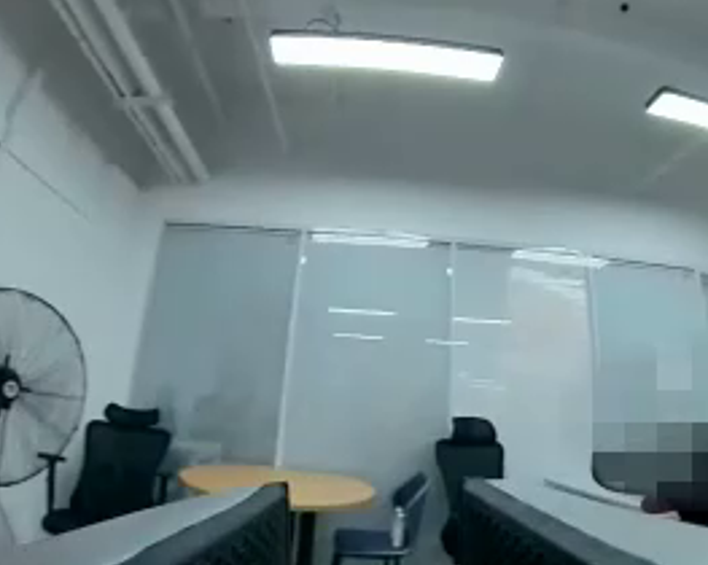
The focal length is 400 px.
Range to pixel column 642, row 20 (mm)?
Somewhere near 2398 millimetres.
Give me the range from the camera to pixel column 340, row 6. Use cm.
293.6 centimetres, roughly.
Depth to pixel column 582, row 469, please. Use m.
Maybe 2.719 metres.
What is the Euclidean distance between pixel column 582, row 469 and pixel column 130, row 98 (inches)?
I get 171.0 inches.
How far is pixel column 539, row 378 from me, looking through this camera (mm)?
2982 millimetres from the camera.
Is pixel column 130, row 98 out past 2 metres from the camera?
Yes
